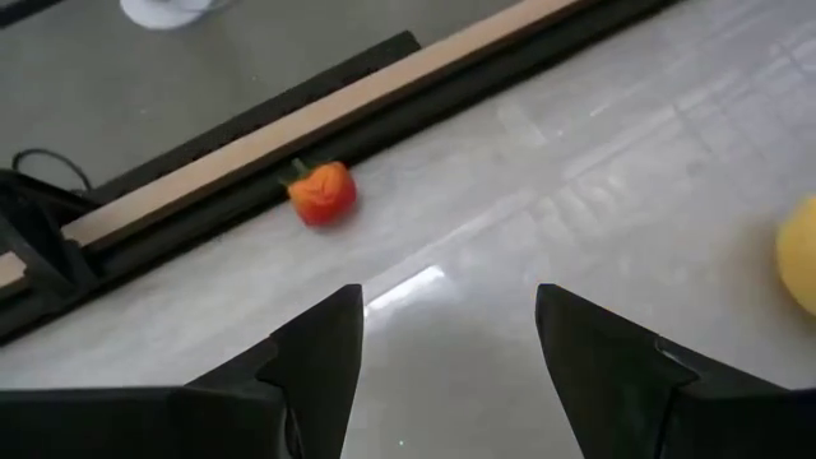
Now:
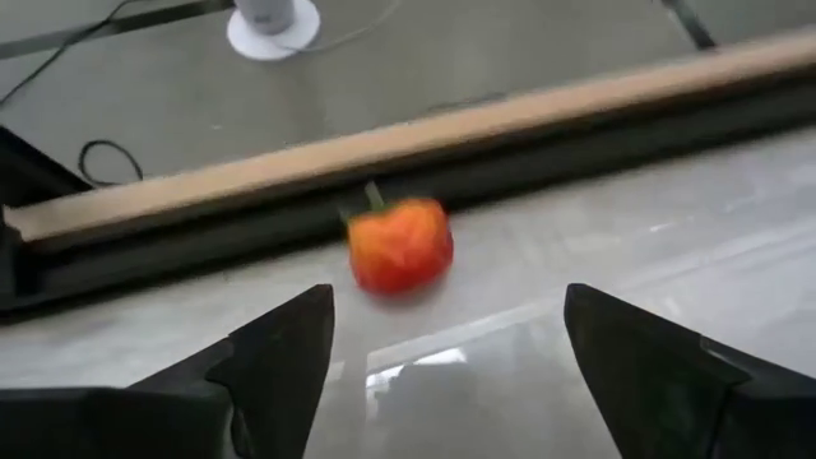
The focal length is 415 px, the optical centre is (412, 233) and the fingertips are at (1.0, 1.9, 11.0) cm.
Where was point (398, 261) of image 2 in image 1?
[322, 204]
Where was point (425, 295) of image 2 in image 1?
[349, 219]
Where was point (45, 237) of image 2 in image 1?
[93, 242]
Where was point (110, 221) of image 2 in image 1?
[129, 223]
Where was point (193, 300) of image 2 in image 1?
[203, 258]
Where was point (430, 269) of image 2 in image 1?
[343, 204]
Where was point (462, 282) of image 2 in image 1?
[382, 206]
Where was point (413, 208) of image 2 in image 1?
[324, 170]
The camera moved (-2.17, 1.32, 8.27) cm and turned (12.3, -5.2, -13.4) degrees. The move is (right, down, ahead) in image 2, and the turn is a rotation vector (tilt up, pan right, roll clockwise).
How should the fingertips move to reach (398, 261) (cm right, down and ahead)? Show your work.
In image 1: (322, 204)
Lens distortion: small
Without the rotation = (322, 204) rotated by (-12.3, 5.2, 13.4) degrees = (359, 277)
Shift in x = 359 - 398 = -39 px
Pixels from centre = 359 - 412 = -53 px
Depth = (focal length · move right - pixels from centre · move ahead) / shift = (415 · (-2.17) - (-53) · 8.27) / (-39) = (-900.55 - (-438.31)) / (-39) = -462.24 / (-39) = 11.9 cm
Right of the camera = (x - centre x) · depth / focal length = (398 - 412) · 11.9 / 415 = -0.4 cm
Down from the camera = (y - centre y) · depth / focal length = (261 - 233) · 11.9 / 415 = 0.8 cm
Offset = (right, down, depth) - fingertips = (-0.4, 0.8, 11.9) - (1.0, 1.9, 11.0) = (-1.4, -1.1, 0.9) cm
Is that point where the fingertips would close? maybe
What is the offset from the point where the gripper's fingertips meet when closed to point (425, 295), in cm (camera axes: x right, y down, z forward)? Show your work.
In image 1: (349, 219)
Lens distortion: small
Without the rotation = (349, 219) rotated by (-12.3, 5.2, 13.4) degrees = (381, 298)
Shift in x = 381 - 425 = -44 px
Pixels from centre = 381 - 412 = -31 px
Depth = (focal length · move right - pixels from centre · move ahead) / shift = (415 · (-2.17) - (-31) · 8.27) / (-44) = (-900.55 - (-256.37)) / (-44) = -644.18 / (-44) = 14.6 cm
Right of the camera = (x - centre x) · depth / focal length = (425 - 412) · 14.6 / 415 = 0.5 cm
Down from the camera = (y - centre y) · depth / focal length = (295 - 233) · 14.6 / 415 = 2.2 cm
Offset = (right, down, depth) - fingertips = (0.5, 2.2, 14.6) - (1.0, 1.9, 11.0) = (-0.5, 0.3, 3.6) cm
Is that point where the fingertips would close? no
